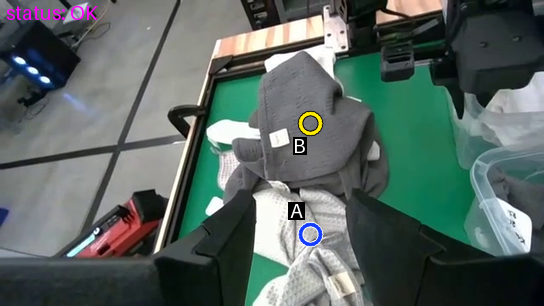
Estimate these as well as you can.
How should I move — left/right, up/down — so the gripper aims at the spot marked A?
2in to the right and 7in down, roughly.
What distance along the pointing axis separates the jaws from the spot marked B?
Something like 12in.
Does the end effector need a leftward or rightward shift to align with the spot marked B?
Right, judging by the image.
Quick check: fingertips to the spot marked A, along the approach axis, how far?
Roughly 9in.
